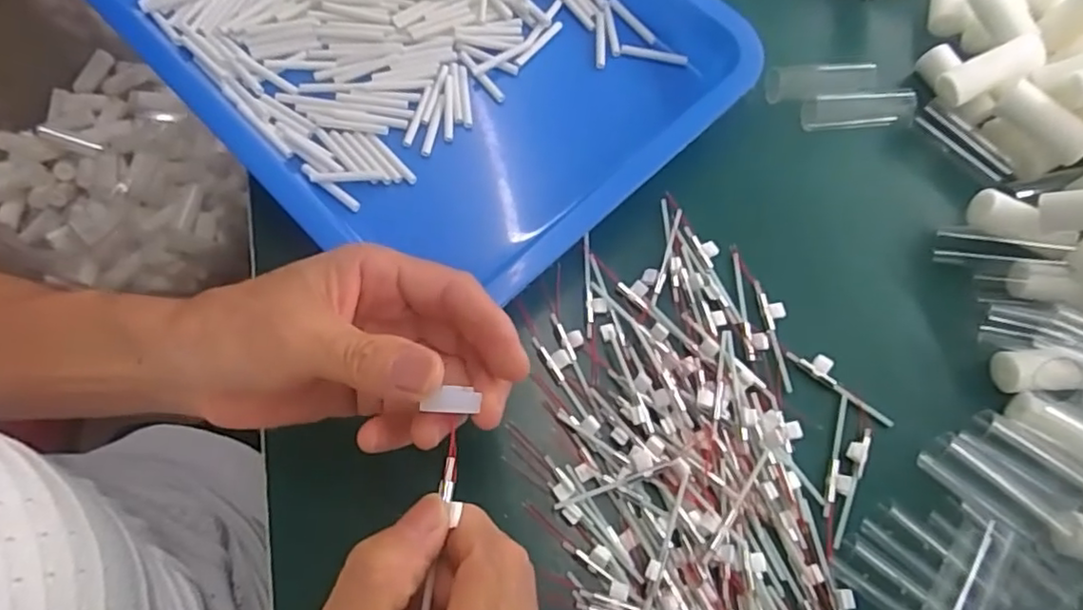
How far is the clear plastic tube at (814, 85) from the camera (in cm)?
37.2
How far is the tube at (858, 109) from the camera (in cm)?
37.6
